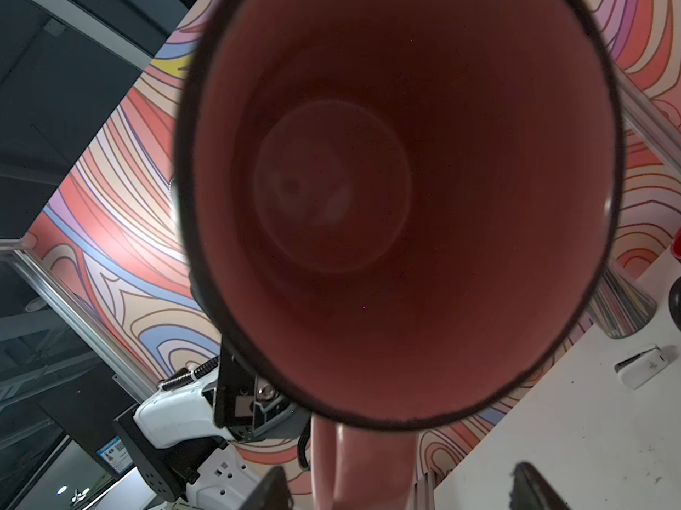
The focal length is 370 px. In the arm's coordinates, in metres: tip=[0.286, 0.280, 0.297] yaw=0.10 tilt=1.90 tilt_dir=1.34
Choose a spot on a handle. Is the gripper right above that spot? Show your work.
Handle: pixel (359, 487)
Spot straight below the gripper: below the picture
Offset right in the picture ≈ -0.001 m
Offset up in the picture ≈ -0.011 m (measured parallel to the ground, though from here the point appears above the landing spot)
Picture right, in the arm's axes = (cos(yaw), sin(yaw)) = (cos(0.10), sin(0.10)) = (0.995, 0.100)
Picture up, in the arm's axes = (-sin(yaw), cos(yaw)) = (-0.100, 0.995)
Move = offset right * picture right + offset up * picture up = -0.001 * (0.995, 0.100) + (-0.011) * (-0.100, 0.995) = (0.000, -0.011) m
New position = tip + move = (0.286, 0.280) + (0.000, -0.011) = (0.286, 0.269) m
Length of the move = sqrt(0.000^2 + (-0.011)^2) = 0.011 m
Lined up (within 0.02 m)? 0.011 < 0.02, so yes
